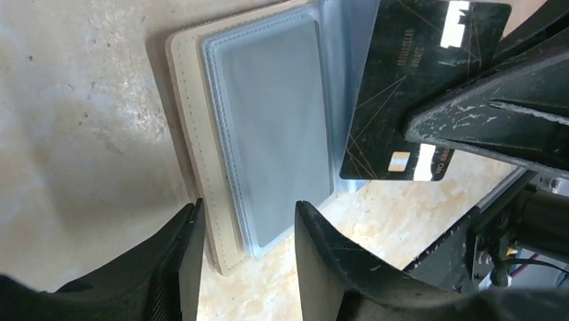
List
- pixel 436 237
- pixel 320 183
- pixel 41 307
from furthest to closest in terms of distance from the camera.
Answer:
1. pixel 436 237
2. pixel 320 183
3. pixel 41 307

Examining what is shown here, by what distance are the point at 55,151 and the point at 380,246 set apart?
0.21m

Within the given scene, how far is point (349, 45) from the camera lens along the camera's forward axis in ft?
0.62

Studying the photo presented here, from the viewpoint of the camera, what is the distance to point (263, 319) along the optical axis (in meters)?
0.21

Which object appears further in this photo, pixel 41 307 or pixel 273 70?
pixel 273 70

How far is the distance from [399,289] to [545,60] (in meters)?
0.14

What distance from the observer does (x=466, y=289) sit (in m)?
0.39

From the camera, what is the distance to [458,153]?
32.1 centimetres

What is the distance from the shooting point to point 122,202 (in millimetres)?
135

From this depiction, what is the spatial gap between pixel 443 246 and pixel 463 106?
0.20 metres

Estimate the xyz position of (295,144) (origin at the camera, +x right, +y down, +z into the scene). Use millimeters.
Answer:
(4, -7, 177)

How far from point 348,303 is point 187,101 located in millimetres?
94

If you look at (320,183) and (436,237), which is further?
(436,237)

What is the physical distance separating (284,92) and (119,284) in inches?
4.36

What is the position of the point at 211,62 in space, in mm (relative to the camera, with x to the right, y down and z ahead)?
(-26, -34, 137)

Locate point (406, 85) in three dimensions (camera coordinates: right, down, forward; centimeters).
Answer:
(5.1, -3.2, 17.4)

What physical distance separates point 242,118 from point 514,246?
381mm

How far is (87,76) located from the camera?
11.7 cm

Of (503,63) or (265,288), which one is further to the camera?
(265,288)

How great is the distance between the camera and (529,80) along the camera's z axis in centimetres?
17.2

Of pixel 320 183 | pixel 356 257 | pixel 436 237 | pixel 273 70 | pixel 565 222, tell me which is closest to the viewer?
pixel 356 257

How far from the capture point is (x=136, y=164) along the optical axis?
13.5 cm

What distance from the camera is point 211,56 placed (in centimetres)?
13.6
